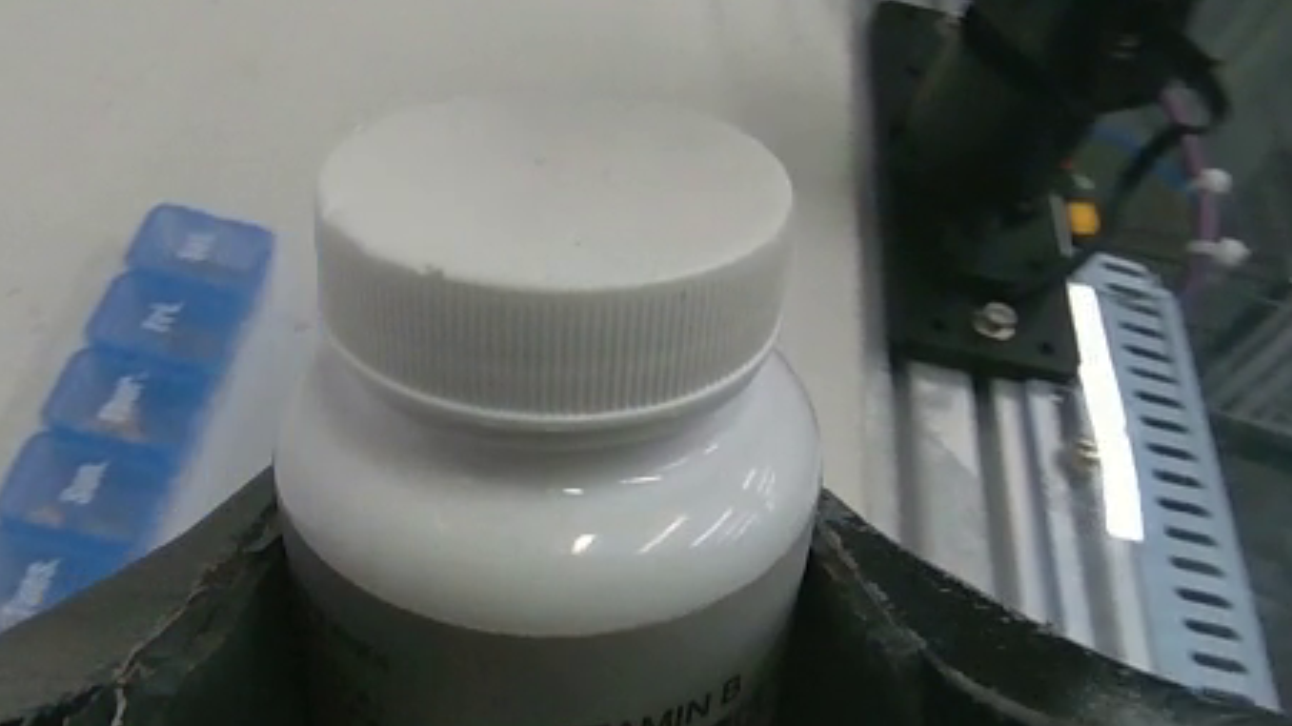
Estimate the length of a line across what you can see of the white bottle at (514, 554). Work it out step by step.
Physical span ≈ 4.4 cm
Edge pixels: (292, 554), (804, 554)
Span in pixels = 804 - 292 = 512 px
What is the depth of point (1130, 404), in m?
0.396
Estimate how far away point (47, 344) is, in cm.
33.6
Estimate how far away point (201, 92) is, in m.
0.408
